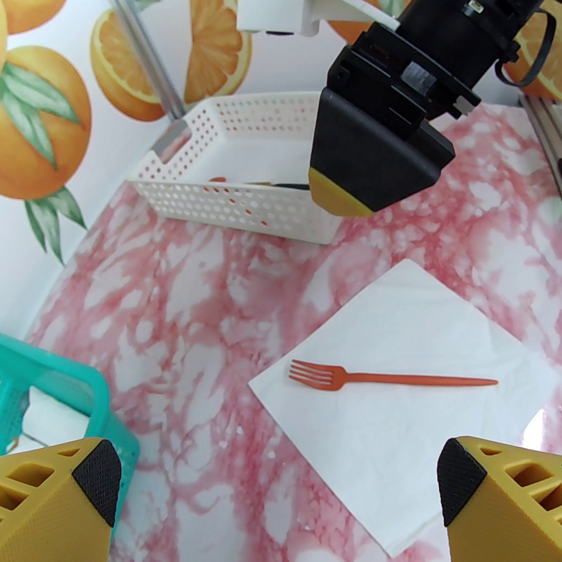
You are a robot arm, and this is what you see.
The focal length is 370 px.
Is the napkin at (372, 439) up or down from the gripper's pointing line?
down
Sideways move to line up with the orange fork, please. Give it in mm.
52 to the right
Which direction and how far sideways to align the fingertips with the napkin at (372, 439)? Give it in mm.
85 to the right
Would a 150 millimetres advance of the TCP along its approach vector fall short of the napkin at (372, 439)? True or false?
False
